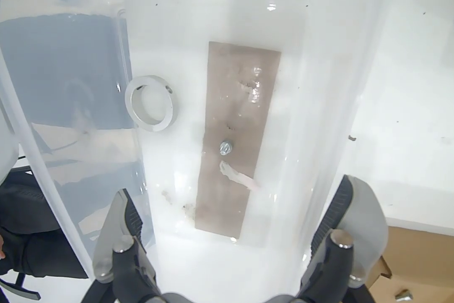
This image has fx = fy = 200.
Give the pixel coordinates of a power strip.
Not in view.
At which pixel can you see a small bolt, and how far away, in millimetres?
(x=226, y=148), 204 millimetres
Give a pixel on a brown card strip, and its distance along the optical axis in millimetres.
(x=239, y=90), 175 millimetres
